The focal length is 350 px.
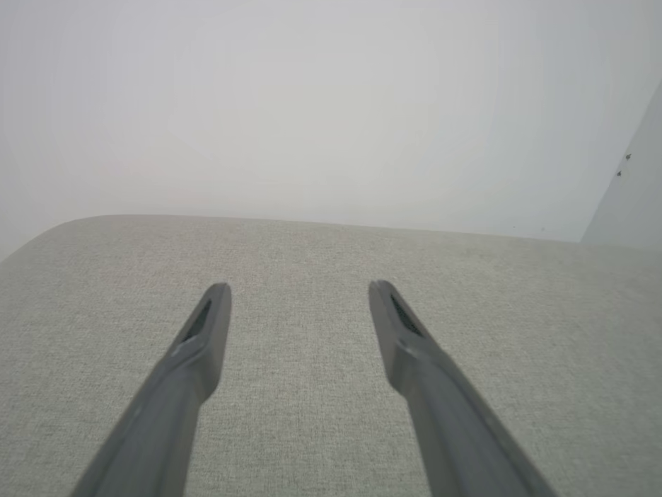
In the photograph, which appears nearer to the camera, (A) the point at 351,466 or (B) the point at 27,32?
(A) the point at 351,466

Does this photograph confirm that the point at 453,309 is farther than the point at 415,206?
No

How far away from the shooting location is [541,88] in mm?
660

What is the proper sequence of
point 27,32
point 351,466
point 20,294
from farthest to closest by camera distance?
point 27,32 > point 20,294 > point 351,466

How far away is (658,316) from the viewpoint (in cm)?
38.8

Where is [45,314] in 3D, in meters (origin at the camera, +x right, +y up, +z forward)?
(-0.257, -0.060, 0.291)

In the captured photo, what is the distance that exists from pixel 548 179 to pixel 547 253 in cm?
34.0

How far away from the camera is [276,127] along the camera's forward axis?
2.062 feet

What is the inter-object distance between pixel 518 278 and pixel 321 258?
0.752 ft

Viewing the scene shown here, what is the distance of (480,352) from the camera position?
30.4 cm

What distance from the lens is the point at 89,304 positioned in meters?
0.306

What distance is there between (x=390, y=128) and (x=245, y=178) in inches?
11.46

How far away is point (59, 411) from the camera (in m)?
0.214

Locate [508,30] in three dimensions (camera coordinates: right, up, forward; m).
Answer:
(0.304, 0.372, 0.597)

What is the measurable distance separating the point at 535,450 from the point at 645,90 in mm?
793

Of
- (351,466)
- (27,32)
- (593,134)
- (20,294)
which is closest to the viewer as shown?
(351,466)

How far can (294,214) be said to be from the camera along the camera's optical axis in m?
0.715

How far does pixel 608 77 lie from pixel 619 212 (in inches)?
11.99

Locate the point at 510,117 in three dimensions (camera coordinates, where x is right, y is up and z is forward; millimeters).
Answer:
(343, 251, 680)

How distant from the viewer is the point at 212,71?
0.560 m

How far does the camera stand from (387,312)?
0.089 metres

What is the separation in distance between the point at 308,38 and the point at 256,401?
0.549 meters

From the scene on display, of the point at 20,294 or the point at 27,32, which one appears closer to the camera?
the point at 20,294
